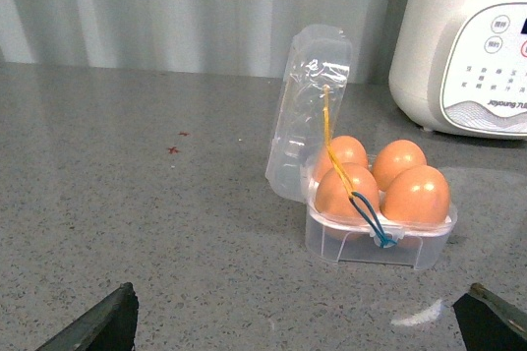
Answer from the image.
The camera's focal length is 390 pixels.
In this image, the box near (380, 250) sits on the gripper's right.
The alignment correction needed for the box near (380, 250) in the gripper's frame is 7.0 centimetres right and 8.1 centimetres down.
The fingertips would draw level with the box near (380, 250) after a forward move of 13.6 centimetres.
